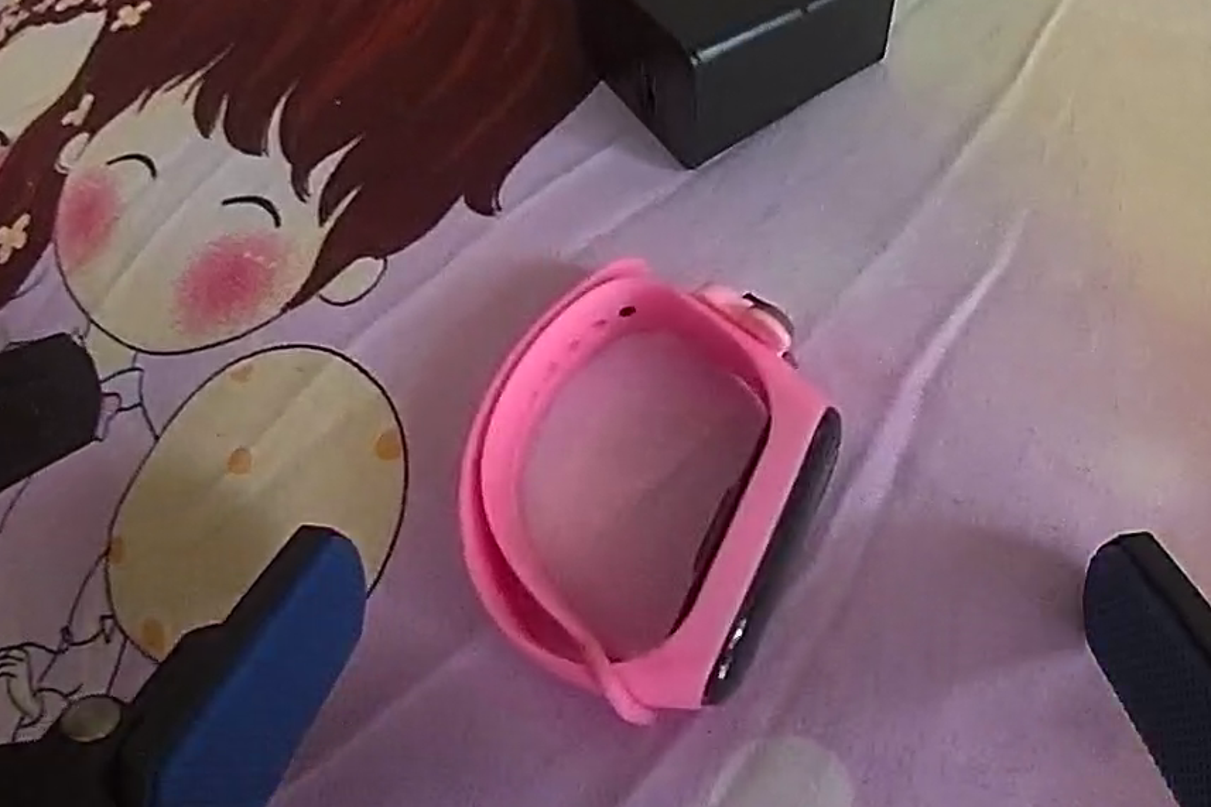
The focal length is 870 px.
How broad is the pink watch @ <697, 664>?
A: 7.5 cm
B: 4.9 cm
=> B: 4.9 cm
